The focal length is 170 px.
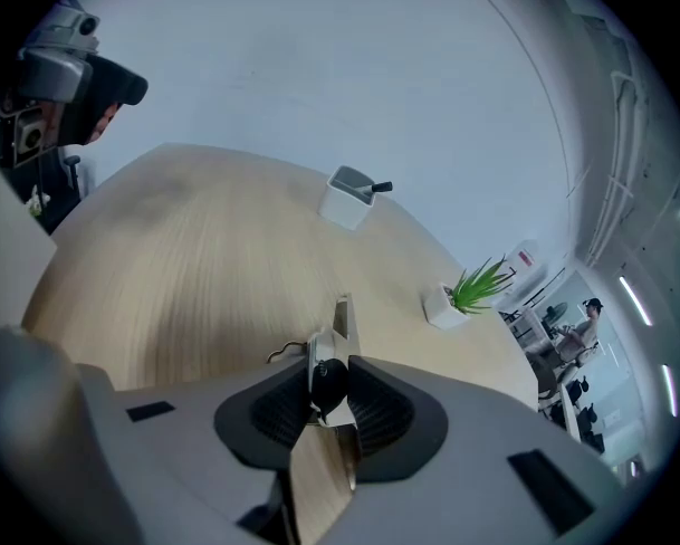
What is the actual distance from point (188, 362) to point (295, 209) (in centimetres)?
27.4

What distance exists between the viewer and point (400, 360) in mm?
167

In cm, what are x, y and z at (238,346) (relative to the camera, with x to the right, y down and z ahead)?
(-7.6, 5.6, 10.9)

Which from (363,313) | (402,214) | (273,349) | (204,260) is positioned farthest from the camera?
(402,214)

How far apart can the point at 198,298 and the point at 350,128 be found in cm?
83.4

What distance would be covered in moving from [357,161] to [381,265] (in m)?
0.672

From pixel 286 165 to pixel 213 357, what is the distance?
1.841 feet

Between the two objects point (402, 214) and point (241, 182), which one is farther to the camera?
point (402, 214)

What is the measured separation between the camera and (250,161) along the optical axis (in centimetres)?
38.6

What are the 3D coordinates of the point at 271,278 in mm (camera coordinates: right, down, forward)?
(-70, 6, 166)

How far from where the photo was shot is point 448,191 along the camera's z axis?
869 mm

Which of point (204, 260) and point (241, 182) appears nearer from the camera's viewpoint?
point (204, 260)

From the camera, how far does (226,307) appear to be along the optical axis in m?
0.123

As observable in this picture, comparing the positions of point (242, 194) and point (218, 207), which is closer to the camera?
point (218, 207)

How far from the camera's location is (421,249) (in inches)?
18.07

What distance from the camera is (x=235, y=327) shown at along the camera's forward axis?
0.117 metres

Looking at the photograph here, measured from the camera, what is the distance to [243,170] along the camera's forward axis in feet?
1.069

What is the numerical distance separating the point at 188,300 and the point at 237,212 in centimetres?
15.4

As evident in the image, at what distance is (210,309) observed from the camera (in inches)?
4.52

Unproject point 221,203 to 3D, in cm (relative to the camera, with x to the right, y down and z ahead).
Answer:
(-17.7, -10.4, 21.1)

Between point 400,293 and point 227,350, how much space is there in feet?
0.772

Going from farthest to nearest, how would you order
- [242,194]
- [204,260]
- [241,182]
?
[241,182] > [242,194] > [204,260]

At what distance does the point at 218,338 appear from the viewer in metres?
0.104
